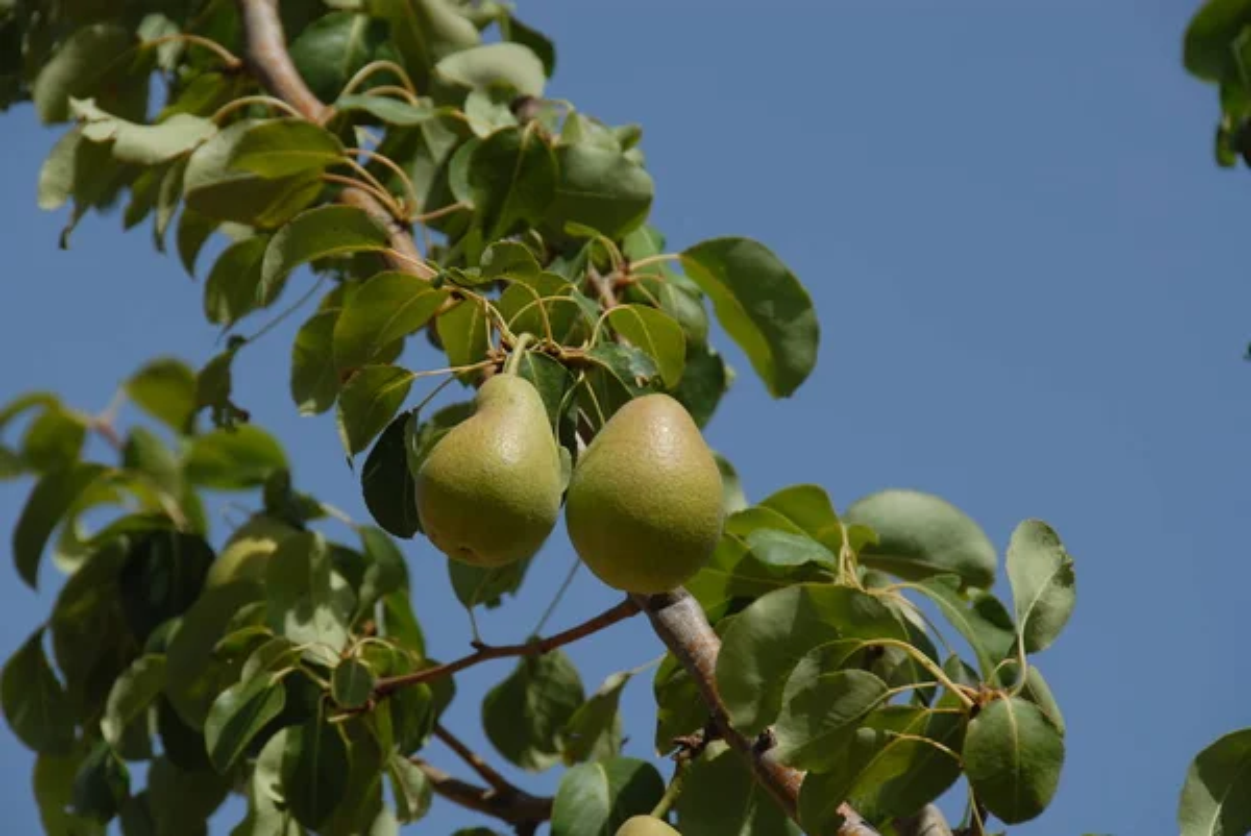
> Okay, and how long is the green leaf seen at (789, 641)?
Roughly 7.5 centimeters.
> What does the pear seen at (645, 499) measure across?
Close to 6.1 centimeters.
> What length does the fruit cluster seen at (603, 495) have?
12.3 centimeters end to end.
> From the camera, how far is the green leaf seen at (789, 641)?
120.4 centimeters.
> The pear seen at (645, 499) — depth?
The camera is 111.5 centimeters from the pear seen at (645, 499).
